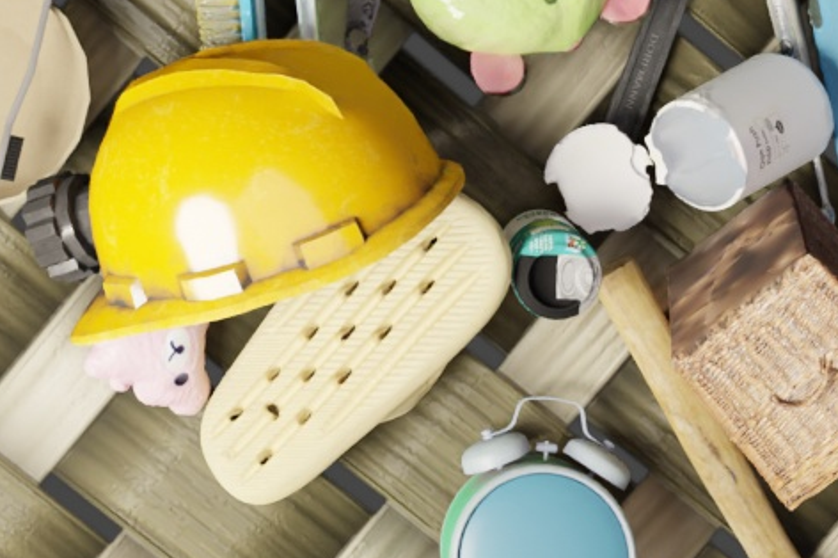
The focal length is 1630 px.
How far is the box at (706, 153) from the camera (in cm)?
104.0
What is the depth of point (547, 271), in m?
1.00
